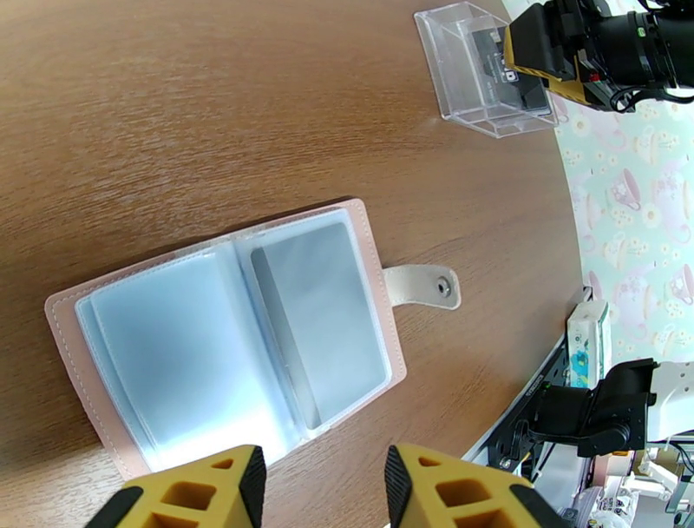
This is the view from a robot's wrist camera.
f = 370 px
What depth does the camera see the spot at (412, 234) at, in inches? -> 8.4 inches.
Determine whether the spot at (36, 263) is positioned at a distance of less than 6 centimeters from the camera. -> No.
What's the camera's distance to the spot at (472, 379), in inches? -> 9.6 inches.
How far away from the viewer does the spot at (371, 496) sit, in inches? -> 7.3 inches.
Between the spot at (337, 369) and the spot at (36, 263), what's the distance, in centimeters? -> 14.1 centimeters.
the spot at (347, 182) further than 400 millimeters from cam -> No.
